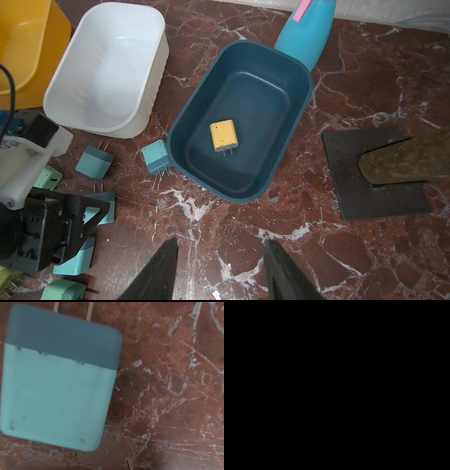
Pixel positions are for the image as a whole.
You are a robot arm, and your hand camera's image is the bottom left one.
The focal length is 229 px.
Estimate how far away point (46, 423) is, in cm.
8.6
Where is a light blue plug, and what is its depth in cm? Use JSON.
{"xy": [58, 389], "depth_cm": 8.3}
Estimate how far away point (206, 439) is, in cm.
11.9
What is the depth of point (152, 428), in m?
0.116
